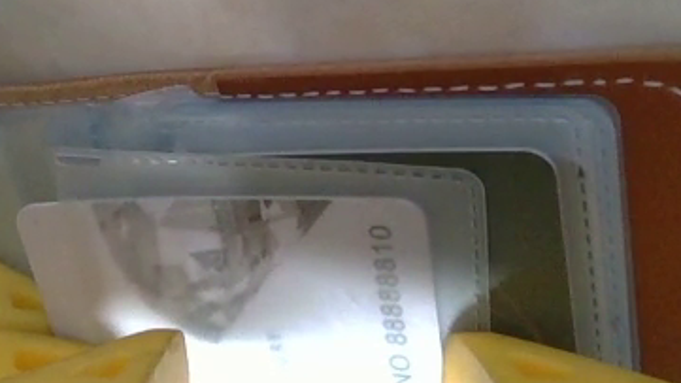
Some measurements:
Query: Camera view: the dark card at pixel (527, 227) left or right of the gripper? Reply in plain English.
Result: The lateral correction needed for the dark card at pixel (527, 227) is to the right.
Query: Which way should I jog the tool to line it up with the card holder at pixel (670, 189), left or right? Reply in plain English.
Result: Relative to the gripper, the card holder at pixel (670, 189) is on the right.
